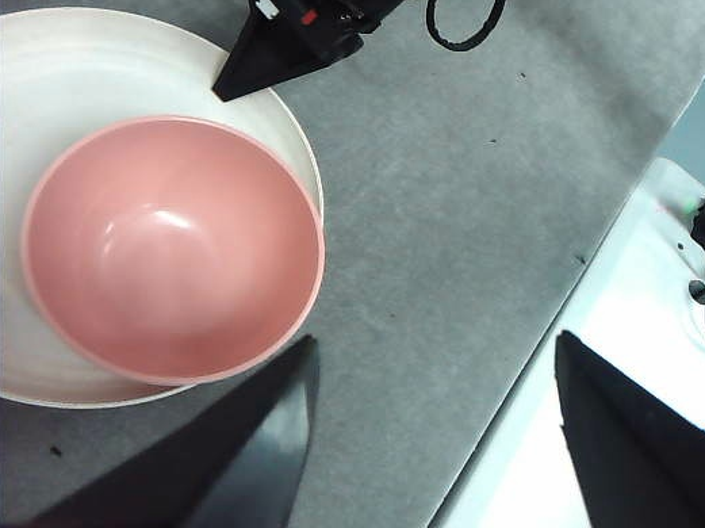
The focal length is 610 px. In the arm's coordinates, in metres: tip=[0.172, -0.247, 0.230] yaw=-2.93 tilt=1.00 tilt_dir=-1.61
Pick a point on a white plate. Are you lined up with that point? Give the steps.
White plate: pixel (81, 71)
Where the gripper would land if it went straight down: (274, 507)
Gap right in the picture ≈ -0.132 m
Gap up in the picture ≈ 0.188 m
Picture right, in the arm's axes = (cos(yaw), sin(yaw)) = (cos(-2.93), sin(-2.93)) = (-0.978, -0.210)
Picture up, in the arm's axes = (-sin(yaw), cos(yaw)) = (0.210, -0.978)
Move = gap right · picture right + gap up · picture up = -0.132 · (-0.978, -0.210) + 0.188 · (0.210, -0.978) = (0.169, -0.156) m
Goal = tip + move = (0.172, -0.247) + (0.169, -0.156) = (0.341, -0.403) m
Distance to move = √(0.169² + (-0.156)²) = 0.230 m
Lined up (within 0.02 m)? 0.230 ≥ 0.02, so no
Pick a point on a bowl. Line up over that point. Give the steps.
Bowl: pixel (172, 249)
Where the gripper would land if it went straight down: (274, 507)
Gap right in the picture ≈ -0.070 m
Gap up in the picture ≈ 0.107 m
Picture right, in the arm's axes = (cos(yaw), sin(yaw)) = (cos(-2.93), sin(-2.93)) = (-0.978, -0.210)
Picture up, in the arm's axes = (-sin(yaw), cos(yaw)) = (0.210, -0.978)
Move = gap right · picture right + gap up · picture up = -0.070 · (-0.978, -0.210) + 0.107 · (0.210, -0.978) = (0.091, -0.090) m
Goal = tip + move = (0.172, -0.247) + (0.091, -0.090) = (0.263, -0.337) m
Distance to move = √(0.091² + (-0.090)²) = 0.128 m
Lined up before the move (within 0.02 m)? 0.128 ≥ 0.02, so no
